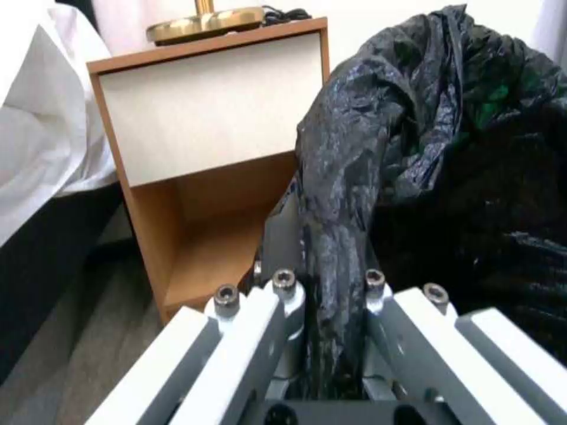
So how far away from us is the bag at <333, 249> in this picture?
10.1 centimetres

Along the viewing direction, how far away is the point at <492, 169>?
19.0 centimetres

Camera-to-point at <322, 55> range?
48.4 centimetres

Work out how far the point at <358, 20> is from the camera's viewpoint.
77.3 centimetres

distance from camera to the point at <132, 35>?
71.2 centimetres

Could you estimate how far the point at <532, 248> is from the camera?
19.1 centimetres

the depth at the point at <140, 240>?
55.3 centimetres

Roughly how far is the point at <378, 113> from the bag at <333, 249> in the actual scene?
6.1 centimetres

